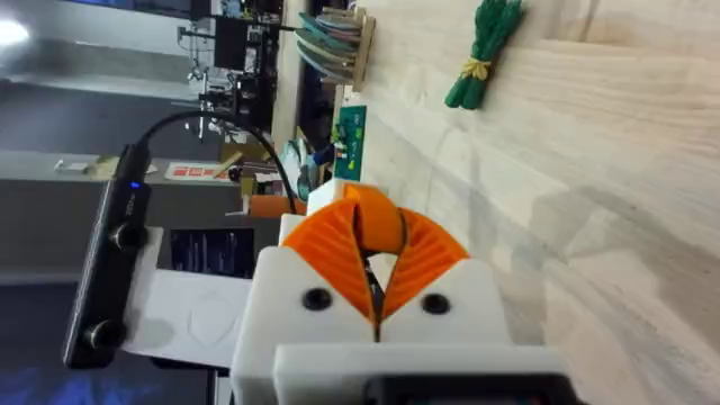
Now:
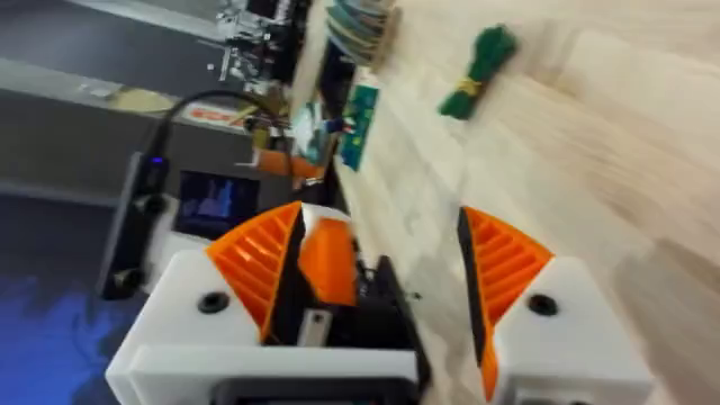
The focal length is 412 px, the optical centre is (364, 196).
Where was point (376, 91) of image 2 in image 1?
[363, 108]
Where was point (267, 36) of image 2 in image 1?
[237, 84]
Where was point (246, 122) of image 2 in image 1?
[231, 172]
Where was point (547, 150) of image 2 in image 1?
[599, 114]
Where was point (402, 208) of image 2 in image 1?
hidden
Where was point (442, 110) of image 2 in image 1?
[450, 102]
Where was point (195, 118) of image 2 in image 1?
[177, 177]
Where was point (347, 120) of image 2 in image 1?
[336, 145]
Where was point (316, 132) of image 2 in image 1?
[304, 168]
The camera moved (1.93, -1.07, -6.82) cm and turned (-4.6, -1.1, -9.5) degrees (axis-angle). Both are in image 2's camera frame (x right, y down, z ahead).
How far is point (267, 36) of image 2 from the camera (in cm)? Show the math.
In image 1: (237, 84)
Lens distortion: small
With the camera's turn undone = (237, 84) rotated by (4.6, 1.1, 9.5) degrees = (266, 29)
Shift in y = 29 - 36 = -7 px, too small to triangulate
Estimated depth ≈ 375.7 cm
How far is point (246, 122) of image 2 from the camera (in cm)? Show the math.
In image 1: (231, 172)
Lens distortion: small
With the camera's turn undone = (231, 172) rotated by (4.6, 1.1, 9.5) degrees = (247, 118)
Shift in y = 118 - 122 = -4 px, too small to triangulate
Estimated depth ≈ 369.7 cm
